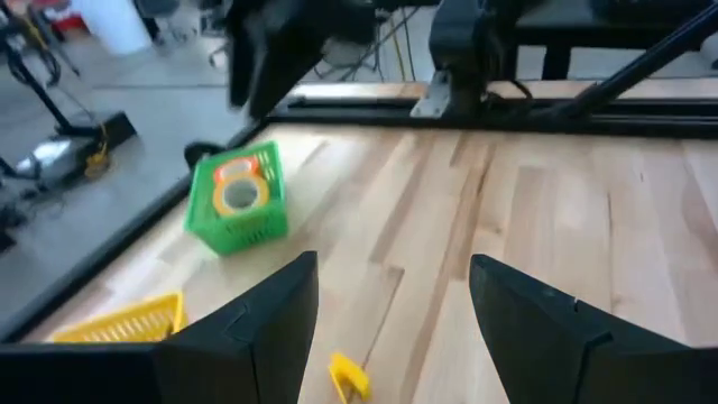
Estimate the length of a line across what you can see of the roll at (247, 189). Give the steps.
Physical size ≈ 6.3 cm
Opposite edges: (214, 200), (267, 184)
Size in pixels = √((267 - 214)² + (200 - 184)²) = 55 px
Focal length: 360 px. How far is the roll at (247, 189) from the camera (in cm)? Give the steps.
Depth = focal length × physical size / size in pixels = 360 × 6.3 / 55 = 41.2 cm
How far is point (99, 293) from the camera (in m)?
0.423
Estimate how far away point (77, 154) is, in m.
2.249
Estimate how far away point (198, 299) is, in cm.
38.6
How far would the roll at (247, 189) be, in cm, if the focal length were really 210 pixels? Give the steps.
Depth = focal length × physical size / size in pixels = 210 × 6.3 / 55 = 24.1 cm
